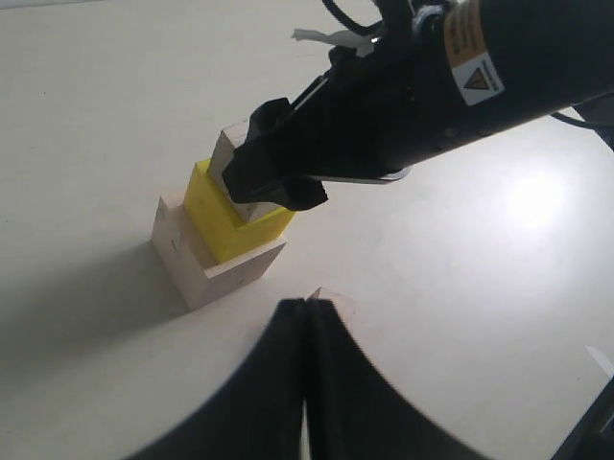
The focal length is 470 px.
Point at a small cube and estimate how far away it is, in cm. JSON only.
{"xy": [203, 280], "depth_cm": 37.0}
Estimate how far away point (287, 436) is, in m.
0.062
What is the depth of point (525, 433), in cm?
48.2
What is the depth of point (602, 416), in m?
0.525
